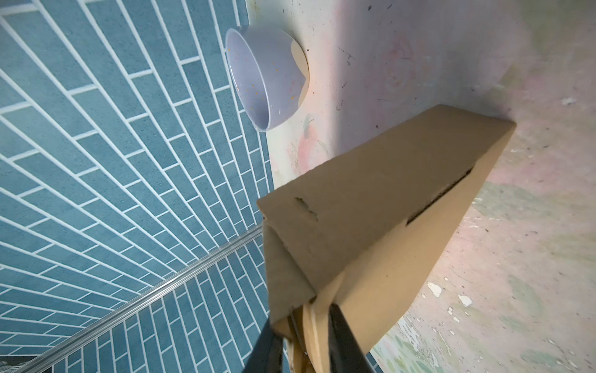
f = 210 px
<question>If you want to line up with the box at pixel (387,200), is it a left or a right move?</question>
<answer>right</answer>
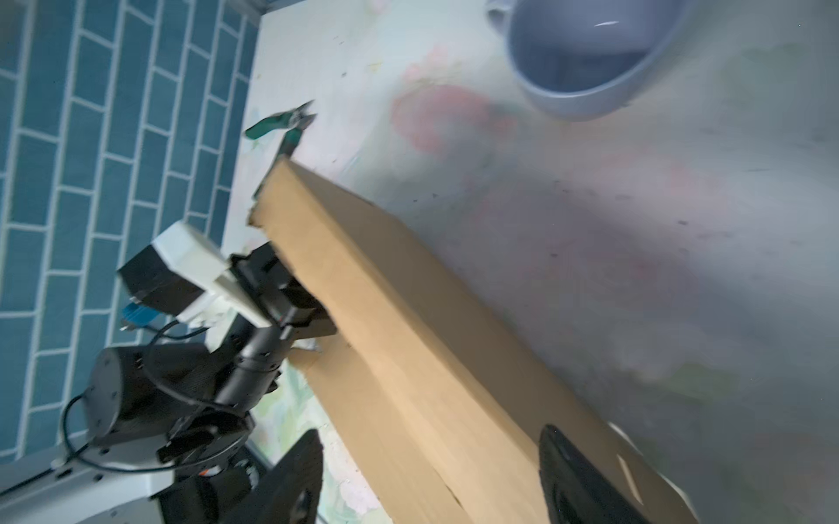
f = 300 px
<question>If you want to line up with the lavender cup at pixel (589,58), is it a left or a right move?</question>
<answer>right</answer>
